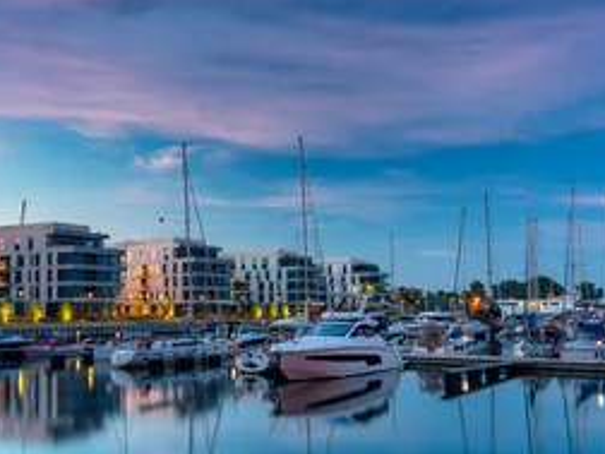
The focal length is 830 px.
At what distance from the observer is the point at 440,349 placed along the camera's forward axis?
6434 centimetres

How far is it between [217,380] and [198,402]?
10627 mm

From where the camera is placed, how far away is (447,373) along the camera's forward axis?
159ft

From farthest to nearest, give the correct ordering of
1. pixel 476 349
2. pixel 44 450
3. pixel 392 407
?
pixel 476 349 > pixel 392 407 > pixel 44 450

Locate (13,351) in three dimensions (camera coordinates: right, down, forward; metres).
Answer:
(-24.38, 10.78, 71.33)

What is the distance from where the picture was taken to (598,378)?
47421 mm

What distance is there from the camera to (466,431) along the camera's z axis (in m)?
31.3

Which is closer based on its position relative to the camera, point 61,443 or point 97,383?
point 61,443

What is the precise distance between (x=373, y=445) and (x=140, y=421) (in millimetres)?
11377

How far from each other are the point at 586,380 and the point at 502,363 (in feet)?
18.6

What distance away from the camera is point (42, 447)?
96.5 feet

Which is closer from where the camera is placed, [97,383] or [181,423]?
[181,423]

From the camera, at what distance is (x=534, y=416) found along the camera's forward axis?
114 ft

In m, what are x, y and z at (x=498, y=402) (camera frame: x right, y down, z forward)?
(9.58, 8.64, 39.52)

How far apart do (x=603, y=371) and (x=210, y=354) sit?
29.2 metres

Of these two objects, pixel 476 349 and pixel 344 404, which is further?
pixel 476 349

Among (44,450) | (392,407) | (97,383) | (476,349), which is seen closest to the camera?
(44,450)

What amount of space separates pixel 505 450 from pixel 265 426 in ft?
32.2

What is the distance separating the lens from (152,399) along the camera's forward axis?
1659 inches

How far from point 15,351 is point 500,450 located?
54060 mm

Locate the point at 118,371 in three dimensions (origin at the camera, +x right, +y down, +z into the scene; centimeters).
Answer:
(-1310, 1049, 5985)

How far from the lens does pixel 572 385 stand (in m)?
45.3

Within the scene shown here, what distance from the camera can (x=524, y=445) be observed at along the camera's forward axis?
1105 inches
